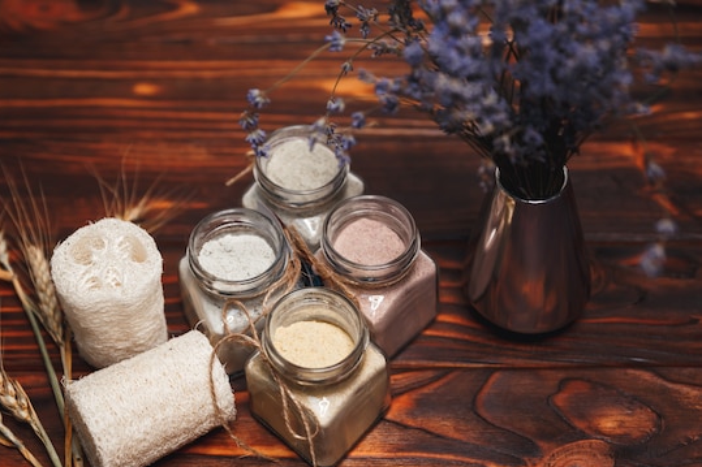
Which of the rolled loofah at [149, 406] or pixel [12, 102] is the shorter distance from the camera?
Comparing the rolled loofah at [149, 406] and pixel [12, 102], the smaller distance from the camera belongs to the rolled loofah at [149, 406].
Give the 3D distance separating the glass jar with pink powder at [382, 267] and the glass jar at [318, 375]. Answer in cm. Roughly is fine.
Measured in 3D, the distance from the glass jar with pink powder at [382, 267] to the glass jar at [318, 375] is 7 centimeters.
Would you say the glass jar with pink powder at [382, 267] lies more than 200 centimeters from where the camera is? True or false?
false
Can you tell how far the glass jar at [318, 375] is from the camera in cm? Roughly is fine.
Along the camera's viewing axis, the glass jar at [318, 375] is 79 centimeters out.
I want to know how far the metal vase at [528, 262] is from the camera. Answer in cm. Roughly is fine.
Relative to the camera, the metal vase at [528, 262] sits at a depth of 84 centimeters.
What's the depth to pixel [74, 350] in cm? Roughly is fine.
The estimated depth of pixel [74, 350] from the camera is 89 centimeters.
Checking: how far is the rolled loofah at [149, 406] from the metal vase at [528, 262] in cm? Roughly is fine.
The 3D distance between the rolled loofah at [149, 406] and the metal vase at [528, 262] comes to 22 centimeters.
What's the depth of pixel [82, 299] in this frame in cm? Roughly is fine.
The distance between the camera and pixel [82, 299] comes out to 82 centimeters.
